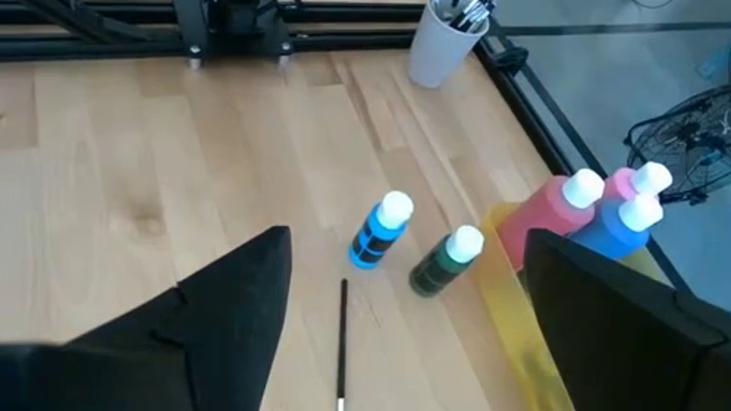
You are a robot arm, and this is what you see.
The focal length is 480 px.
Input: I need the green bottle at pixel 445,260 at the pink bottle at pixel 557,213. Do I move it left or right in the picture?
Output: right
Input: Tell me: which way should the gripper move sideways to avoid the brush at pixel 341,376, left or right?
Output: right
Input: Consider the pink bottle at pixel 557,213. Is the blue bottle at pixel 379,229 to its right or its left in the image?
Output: left
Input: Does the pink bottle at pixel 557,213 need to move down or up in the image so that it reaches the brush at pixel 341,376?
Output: down
